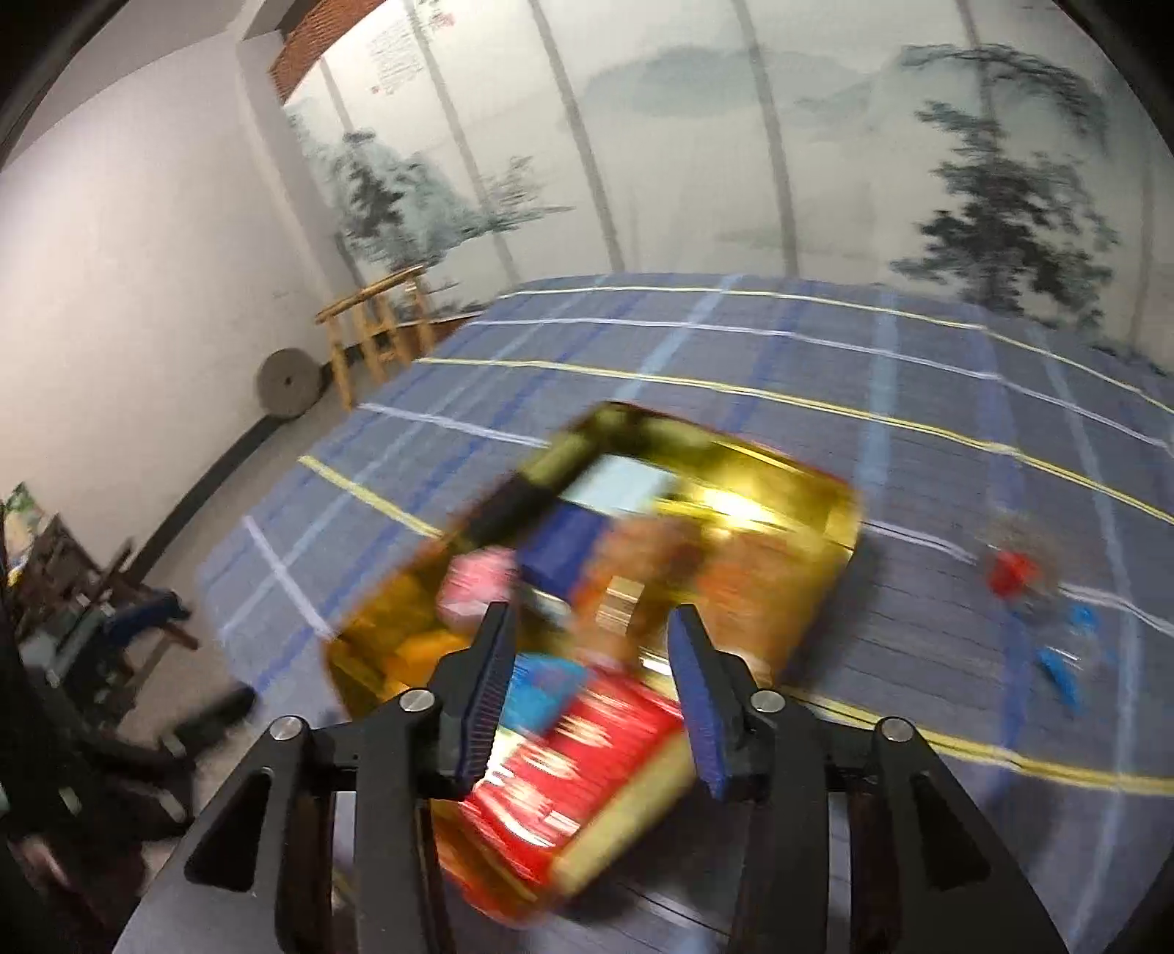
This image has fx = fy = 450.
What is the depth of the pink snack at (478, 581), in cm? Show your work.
Physical size ~ 5.0 cm
Endpoints: (439, 612), (515, 552)
Size in the image = sqrt((515 - 439)**2 + (612 - 552)**2) = 97 px
Distance from the camera = focal length * physical size / size in the image = 450 * 5.0 / 97 = 23.2 cm
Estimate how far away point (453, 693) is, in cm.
8.0
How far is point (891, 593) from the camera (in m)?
0.193
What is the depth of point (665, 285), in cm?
55.9
